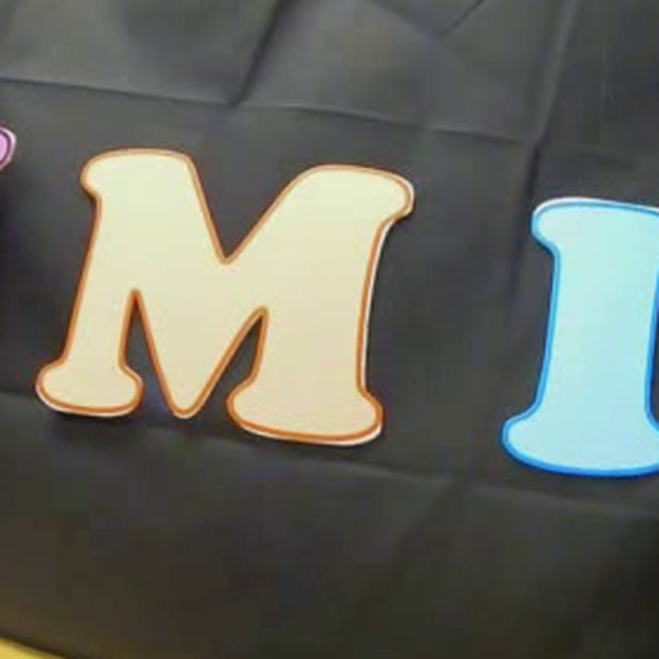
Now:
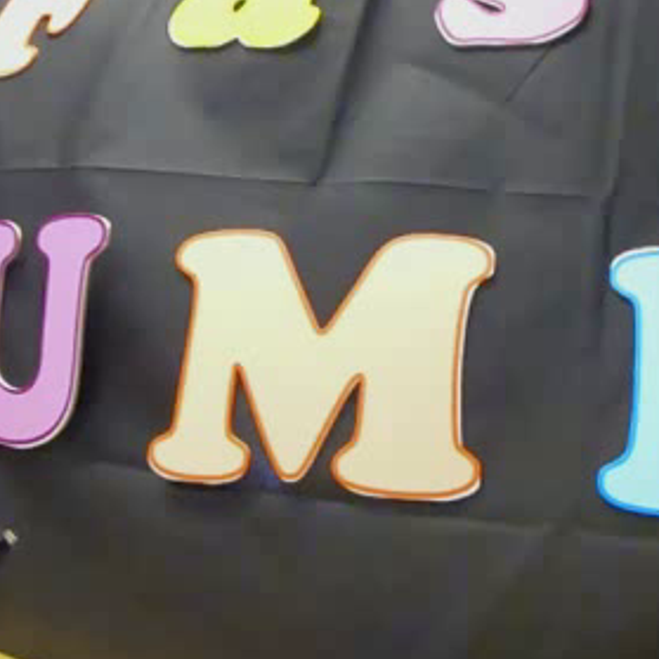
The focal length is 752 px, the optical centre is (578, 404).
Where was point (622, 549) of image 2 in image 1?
[522, 505]
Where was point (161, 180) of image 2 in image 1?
[74, 95]
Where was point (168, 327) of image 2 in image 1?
[67, 248]
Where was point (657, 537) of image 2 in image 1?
[559, 495]
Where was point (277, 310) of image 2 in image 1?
[182, 236]
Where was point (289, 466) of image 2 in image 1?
[183, 401]
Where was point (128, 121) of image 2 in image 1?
[48, 33]
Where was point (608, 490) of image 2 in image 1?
[513, 443]
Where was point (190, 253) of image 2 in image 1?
[95, 172]
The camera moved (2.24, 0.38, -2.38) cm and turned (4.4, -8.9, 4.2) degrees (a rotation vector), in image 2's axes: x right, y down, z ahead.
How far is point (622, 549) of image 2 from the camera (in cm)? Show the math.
Match in image 1: (522, 505)
Lens distortion: too large to triangulate
Depth by eye ≈ 72.6 cm
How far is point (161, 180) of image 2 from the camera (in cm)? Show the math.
Match in image 1: (74, 95)
Lens distortion: too large to triangulate
Depth by eye ≈ 74.2 cm
